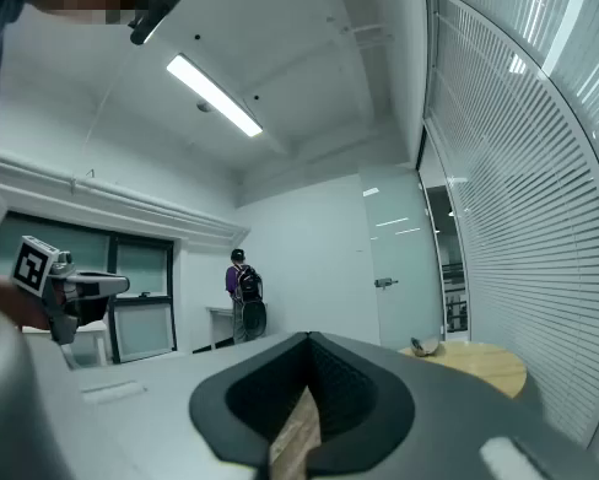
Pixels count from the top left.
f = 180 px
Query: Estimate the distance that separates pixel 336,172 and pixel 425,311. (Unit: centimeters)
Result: Close to 220.0 centimeters.
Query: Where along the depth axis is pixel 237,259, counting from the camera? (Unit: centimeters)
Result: Roughly 250.2 centimeters.
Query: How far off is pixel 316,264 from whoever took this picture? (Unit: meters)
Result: Depth: 2.623 meters.
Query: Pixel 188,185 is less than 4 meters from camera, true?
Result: Yes
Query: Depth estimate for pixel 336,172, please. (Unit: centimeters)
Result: Depth: 264.9 centimeters.
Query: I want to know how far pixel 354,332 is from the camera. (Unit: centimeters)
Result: About 228.2 centimeters.
